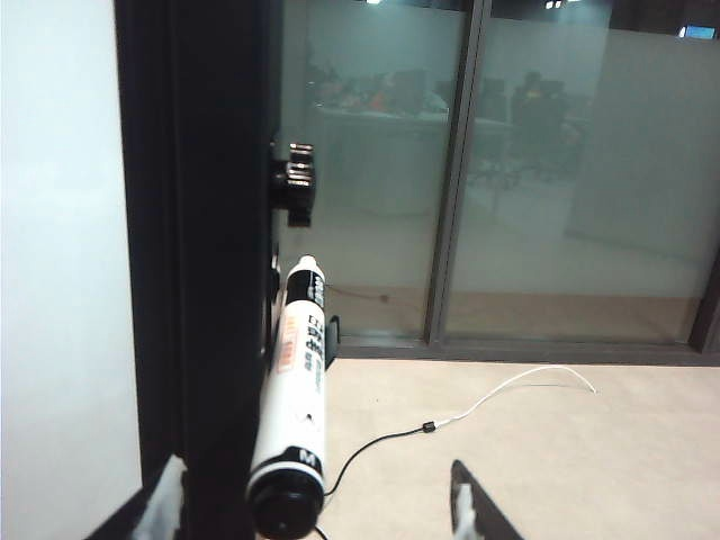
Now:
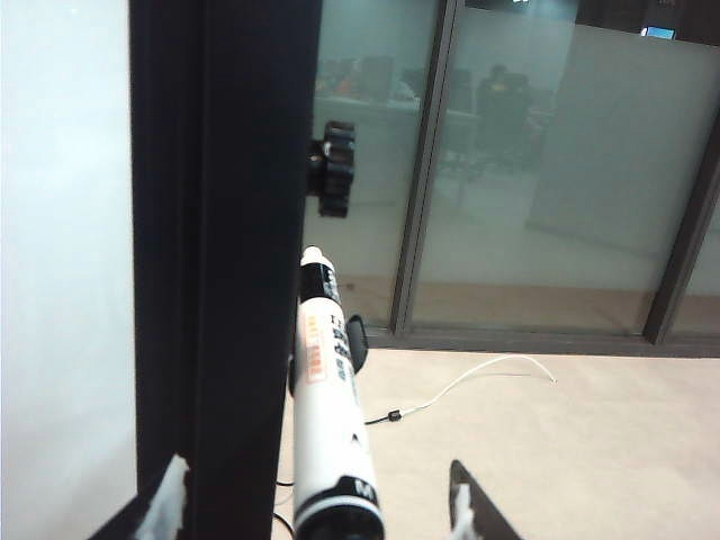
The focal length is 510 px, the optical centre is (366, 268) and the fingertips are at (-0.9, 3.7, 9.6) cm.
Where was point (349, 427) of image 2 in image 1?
[305, 408]
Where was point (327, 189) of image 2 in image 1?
[291, 203]
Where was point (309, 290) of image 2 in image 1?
[295, 294]
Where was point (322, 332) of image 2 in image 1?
[298, 330]
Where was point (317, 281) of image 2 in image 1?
[303, 286]
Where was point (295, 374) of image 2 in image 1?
[271, 367]
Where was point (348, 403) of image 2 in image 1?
[309, 389]
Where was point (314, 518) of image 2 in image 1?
[262, 479]
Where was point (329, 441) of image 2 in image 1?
[284, 419]
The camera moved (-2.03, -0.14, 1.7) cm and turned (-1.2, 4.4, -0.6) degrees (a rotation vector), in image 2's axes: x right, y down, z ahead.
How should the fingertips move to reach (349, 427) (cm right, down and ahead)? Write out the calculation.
Match in image 1: (305, 408)
Lens distortion: small
Corrected for the turn = (305, 408) rotated by (1.2, -4.4, 0.6) degrees = (264, 397)
Shift in x = 264 - 349 = -85 px
Pixels from centre = 264 - 366 = -102 px
Depth = (focal length · move right - pixels from centre · move ahead) / shift = (510 · (-2.03) - (-102) · 1.7) / (-85) = (-1035.3 - (-173.4)) / (-85) = -861.9 / (-85) = 10.1 cm
Right of the camera = (x - centre x) · depth / focal length = (349 - 366) · 10.1 / 510 = -0.3 cm
Down from the camera = (y - centre y) · depth / focal length = (427 - 268) · 10.1 / 510 = 3.1 cm
From the fingertips = (right, down, depth) - fingertips = (-0.3, 3.1, 10.1) - (-0.9, 3.7, 9.6) = (0.6, -0.6, 0.5) cm
Between the fingers? maybe
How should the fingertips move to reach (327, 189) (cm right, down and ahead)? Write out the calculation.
Match in image 1: (291, 203)
Lens distortion: small
Corrected for the turn = (291, 203) rotated by (1.2, -4.4, 0.6) degrees = (251, 190)
Shift in x = 251 - 327 = -76 px
Pixels from centre = 251 - 366 = -115 px
Depth = (focal length · move right - pixels from centre · move ahead) / shift = (510 · (-2.03) - (-115) · 1.7) / (-76) = (-1035.3 - (-195.5)) / (-76) = -839.8 / (-76) = 11.0 cm
Right of the camera = (x - centre x) · depth / focal length = (327 - 366) · 11.0 / 510 = -0.8 cm
Down from the camera = (y - centre y) · depth / focal length = (189 - 268) · 11.0 / 510 = -1.7 cm
From the fingertips = (right, down, depth) - fingertips = (-0.8, -1.7, 11.0) - (-0.9, 3.7, 9.6) = (0.1, -5.4, 1.4) cm
Between the fingers? no
